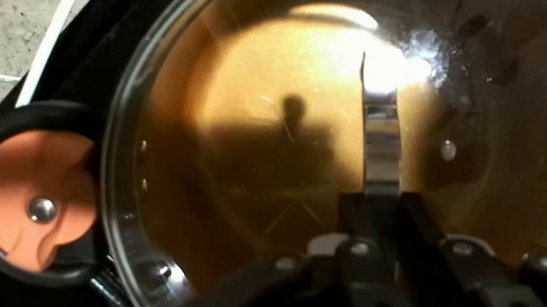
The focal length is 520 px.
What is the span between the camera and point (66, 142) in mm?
228

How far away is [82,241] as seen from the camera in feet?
0.79

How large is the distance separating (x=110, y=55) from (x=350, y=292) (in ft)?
1.08

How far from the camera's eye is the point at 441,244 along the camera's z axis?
0.13 meters

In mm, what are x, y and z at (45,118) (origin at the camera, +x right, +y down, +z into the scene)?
(-98, -15, 228)

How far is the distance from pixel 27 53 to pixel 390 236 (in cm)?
39.7

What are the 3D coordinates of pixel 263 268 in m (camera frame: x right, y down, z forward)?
(-0.002, 0.026, 0.117)

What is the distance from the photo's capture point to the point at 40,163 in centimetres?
22.7

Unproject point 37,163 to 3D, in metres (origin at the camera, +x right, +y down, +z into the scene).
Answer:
(-0.101, 0.005, 0.227)

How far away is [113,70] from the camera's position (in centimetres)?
38.8

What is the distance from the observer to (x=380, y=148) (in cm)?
16.1

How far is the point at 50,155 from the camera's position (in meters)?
0.23

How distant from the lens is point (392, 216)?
157 mm

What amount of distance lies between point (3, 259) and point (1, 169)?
0.04 m

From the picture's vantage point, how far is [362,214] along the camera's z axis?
0.490ft
